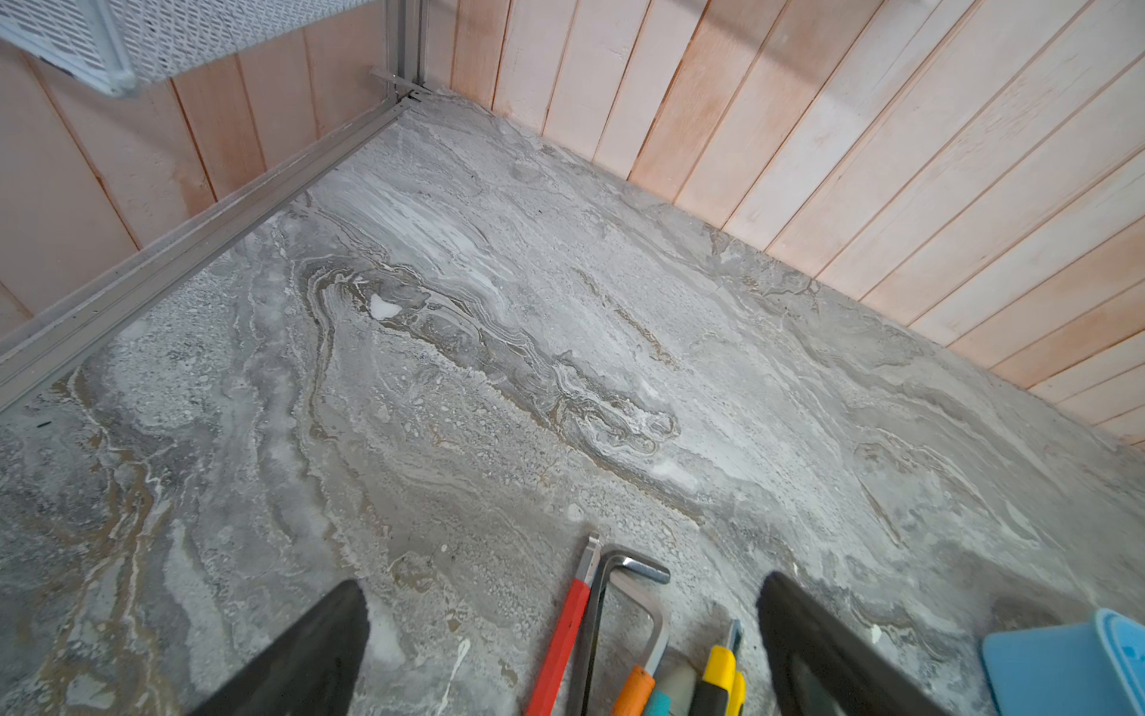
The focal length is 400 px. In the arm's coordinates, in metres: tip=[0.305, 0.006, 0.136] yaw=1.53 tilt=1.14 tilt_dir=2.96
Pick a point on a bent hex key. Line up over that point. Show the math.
Bent hex key: pixel (641, 566)
Where the gripper would land: (476, 650)
Error right in the picture: about 0.089 m
Error up in the picture: about 0.039 m
Picture right, in the arm's axes = (cos(yaw), sin(yaw)) = (cos(1.53), sin(1.53)) = (0.041, 0.999)
Picture up, in the arm's axes = (-sin(yaw), cos(yaw)) = (-0.999, 0.041)
Move = error right * picture right + error up * picture up = 0.089 * (0.041, 0.999) + 0.039 * (-0.999, 0.041) = (-0.035, 0.091) m
Goal = tip + move = (0.305, 0.006) + (-0.035, 0.091) = (0.270, 0.097) m
Length of the move = sqrt((-0.035)^2 + 0.091^2) = 0.097 m
Lined up before the move (within 0.02 m)? 0.097 >= 0.02, so no
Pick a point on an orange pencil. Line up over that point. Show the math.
Orange pencil: pixel (636, 688)
Where the gripper would land: (476, 650)
Error right in the picture: about 0.072 m
Error up in the picture: about -0.014 m
Picture right, in the arm's axes = (cos(yaw), sin(yaw)) = (cos(1.53), sin(1.53)) = (0.041, 0.999)
Picture up, in the arm's axes = (-sin(yaw), cos(yaw)) = (-0.999, 0.041)
Move = error right * picture right + error up * picture up = 0.072 * (0.041, 0.999) + (-0.014) * (-0.999, 0.041) = (0.017, 0.071) m
Goal = tip + move = (0.305, 0.006) + (0.017, 0.071) = (0.322, 0.077) m
Length of the move = sqrt(0.017^2 + 0.071^2) = 0.073 m
Lined up before the move (within 0.02 m)? 0.073 >= 0.02, so no
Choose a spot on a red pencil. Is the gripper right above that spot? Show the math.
Red pencil: pixel (567, 633)
Where the gripper would land: (476, 650)
Error right in the picture: about 0.044 m
Error up in the picture: about 0.007 m
Picture right, in the arm's axes = (cos(yaw), sin(yaw)) = (cos(1.53), sin(1.53)) = (0.041, 0.999)
Picture up, in the arm's axes = (-sin(yaw), cos(yaw)) = (-0.999, 0.041)
Move = error right * picture right + error up * picture up = 0.044 * (0.041, 0.999) + 0.007 * (-0.999, 0.041) = (-0.005, 0.044) m
Goal = tip + move = (0.305, 0.006) + (-0.005, 0.044) = (0.300, 0.050) m
Length of the move = sqrt((-0.005)^2 + 0.044^2) = 0.044 m
Lined up (within 0.02 m)? 0.044 >= 0.02, so no
